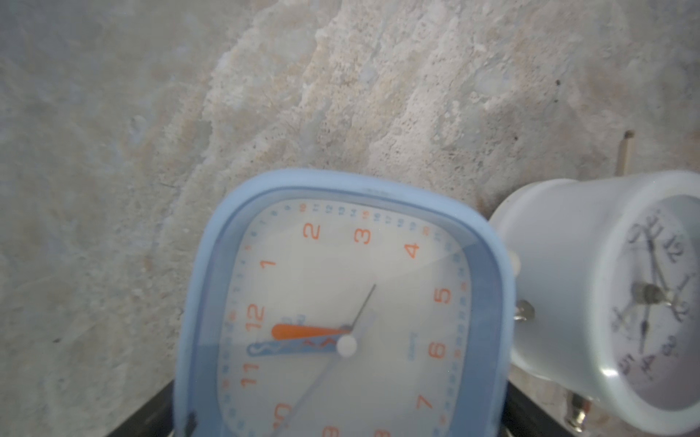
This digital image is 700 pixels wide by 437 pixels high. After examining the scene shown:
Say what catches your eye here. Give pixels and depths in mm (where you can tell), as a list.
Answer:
- white round alarm clock (590, 303): 71 mm
- blue square alarm clock (341, 303)

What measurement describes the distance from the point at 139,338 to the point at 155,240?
0.121 ft

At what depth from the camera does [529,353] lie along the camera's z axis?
0.295ft

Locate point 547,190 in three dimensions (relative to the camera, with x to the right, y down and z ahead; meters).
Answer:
(0.086, -0.012, 0.104)

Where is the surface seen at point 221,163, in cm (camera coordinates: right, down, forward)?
(-5.0, -2.2, 9.9)

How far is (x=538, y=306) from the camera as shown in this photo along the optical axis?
0.082 metres

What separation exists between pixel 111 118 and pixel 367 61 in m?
0.104

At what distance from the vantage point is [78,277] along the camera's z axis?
0.093 metres

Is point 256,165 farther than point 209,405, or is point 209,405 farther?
point 256,165

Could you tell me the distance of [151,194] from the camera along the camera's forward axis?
0.314 ft

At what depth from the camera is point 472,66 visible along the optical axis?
0.377 ft

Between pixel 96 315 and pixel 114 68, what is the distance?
88 mm

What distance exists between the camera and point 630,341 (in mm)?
86

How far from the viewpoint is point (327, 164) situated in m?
0.106

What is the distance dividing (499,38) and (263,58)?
11.0 centimetres

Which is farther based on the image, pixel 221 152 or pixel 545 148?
pixel 545 148

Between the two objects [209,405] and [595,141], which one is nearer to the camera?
[209,405]

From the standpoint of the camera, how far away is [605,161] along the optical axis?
0.128 m
